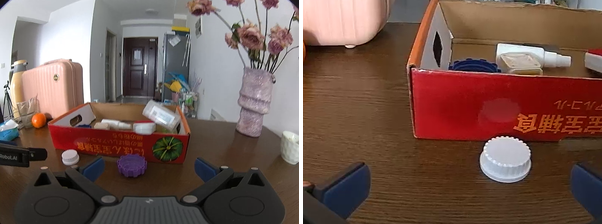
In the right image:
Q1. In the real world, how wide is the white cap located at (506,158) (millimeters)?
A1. 40

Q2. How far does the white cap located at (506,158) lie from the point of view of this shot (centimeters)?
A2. 23.5

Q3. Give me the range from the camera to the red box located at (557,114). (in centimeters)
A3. 25.9

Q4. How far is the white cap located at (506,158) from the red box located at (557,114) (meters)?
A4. 0.061

